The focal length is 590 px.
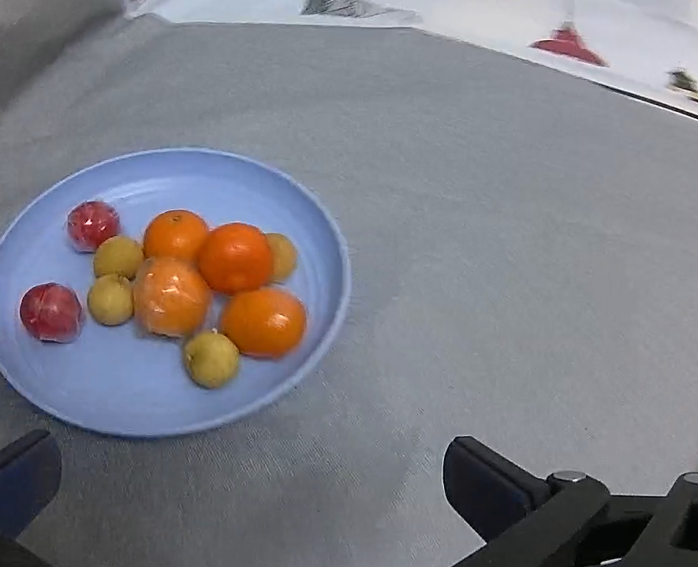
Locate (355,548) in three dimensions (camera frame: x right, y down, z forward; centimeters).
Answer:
(0.6, 11.4, 23.7)

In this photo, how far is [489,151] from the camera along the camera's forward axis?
0.426 metres

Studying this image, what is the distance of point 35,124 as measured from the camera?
16.04 inches

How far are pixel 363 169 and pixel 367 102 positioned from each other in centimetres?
8.4

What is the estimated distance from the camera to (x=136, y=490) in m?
0.243

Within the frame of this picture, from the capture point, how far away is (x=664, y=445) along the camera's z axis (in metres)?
0.280

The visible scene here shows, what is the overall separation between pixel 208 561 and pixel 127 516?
0.043 m

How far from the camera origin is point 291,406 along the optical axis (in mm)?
280

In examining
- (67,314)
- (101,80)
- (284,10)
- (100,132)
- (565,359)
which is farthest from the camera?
(284,10)

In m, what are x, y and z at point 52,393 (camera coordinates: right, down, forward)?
(-0.142, 0.054, 0.256)

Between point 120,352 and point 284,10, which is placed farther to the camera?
point 284,10

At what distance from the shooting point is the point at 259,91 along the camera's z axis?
45.5 centimetres

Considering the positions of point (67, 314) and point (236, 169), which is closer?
point (67, 314)

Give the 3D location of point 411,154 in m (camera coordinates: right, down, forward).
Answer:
(0.046, -0.092, 0.416)

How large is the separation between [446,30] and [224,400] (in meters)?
0.448

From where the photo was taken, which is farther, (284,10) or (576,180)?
(284,10)

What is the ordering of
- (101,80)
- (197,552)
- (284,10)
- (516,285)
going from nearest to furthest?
(197,552), (516,285), (101,80), (284,10)

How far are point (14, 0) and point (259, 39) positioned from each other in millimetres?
232

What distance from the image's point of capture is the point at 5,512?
9.2 cm

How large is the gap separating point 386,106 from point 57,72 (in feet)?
0.914

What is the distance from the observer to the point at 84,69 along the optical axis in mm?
464

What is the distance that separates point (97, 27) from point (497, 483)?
530mm

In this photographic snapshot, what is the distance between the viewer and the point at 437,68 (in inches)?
19.56
